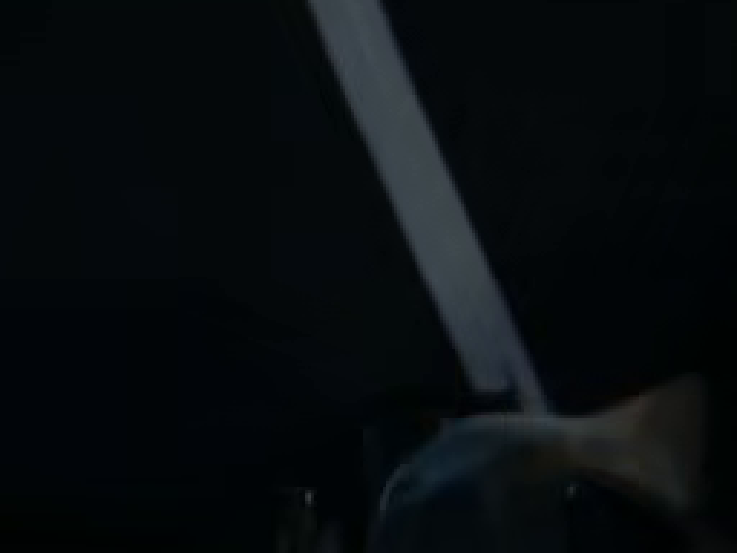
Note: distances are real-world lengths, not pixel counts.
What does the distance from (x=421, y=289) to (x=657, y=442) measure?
0.556ft

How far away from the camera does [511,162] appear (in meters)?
0.656

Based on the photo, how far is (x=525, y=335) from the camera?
0.661 metres

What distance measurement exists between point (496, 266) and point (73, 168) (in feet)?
0.758

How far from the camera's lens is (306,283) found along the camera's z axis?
639 mm

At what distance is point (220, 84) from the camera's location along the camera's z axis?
2.041 ft

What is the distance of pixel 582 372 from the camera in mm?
668

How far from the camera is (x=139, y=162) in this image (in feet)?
2.021

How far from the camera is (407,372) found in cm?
64.8

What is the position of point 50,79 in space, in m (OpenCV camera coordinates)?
(-0.160, -0.098, 0.607)

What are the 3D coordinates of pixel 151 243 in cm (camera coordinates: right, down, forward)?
(-11.3, -1.6, 61.9)

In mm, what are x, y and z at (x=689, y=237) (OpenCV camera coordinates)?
(183, -21, 677)

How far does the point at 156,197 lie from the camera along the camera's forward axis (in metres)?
0.618

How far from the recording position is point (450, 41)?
0.646m
